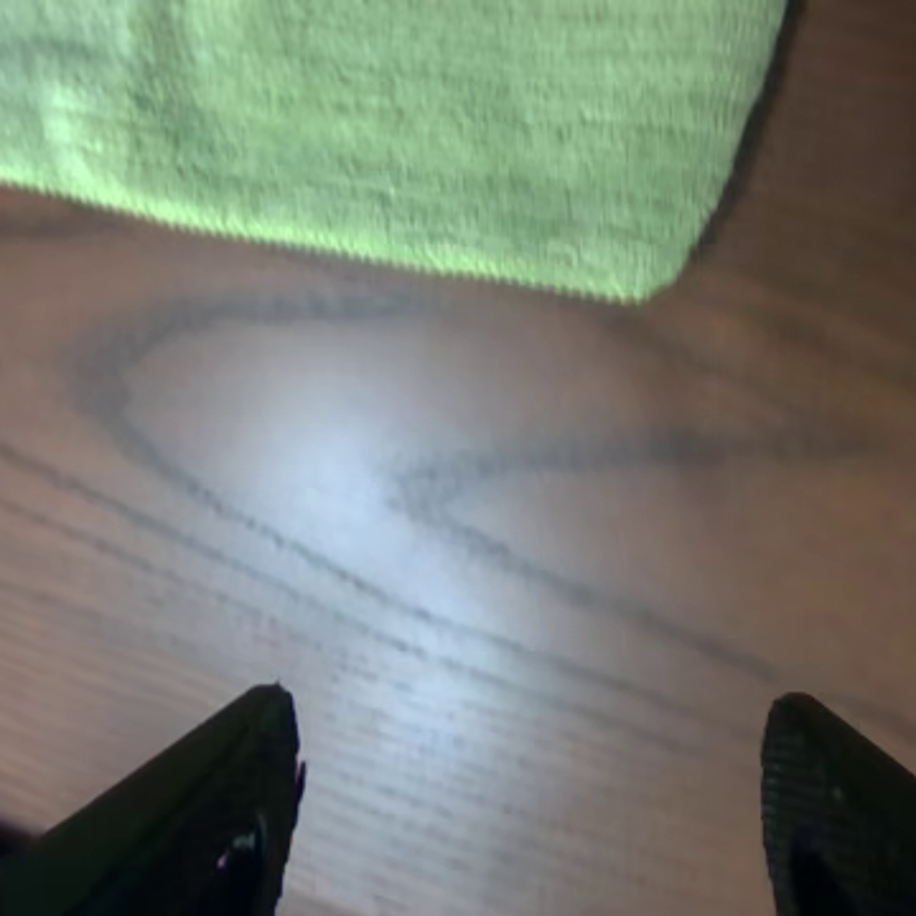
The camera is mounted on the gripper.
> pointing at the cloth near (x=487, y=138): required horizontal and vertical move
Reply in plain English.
It needs 10 millimetres left and 59 millimetres up.
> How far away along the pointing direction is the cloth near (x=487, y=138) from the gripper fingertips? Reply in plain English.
It's 126 millimetres.
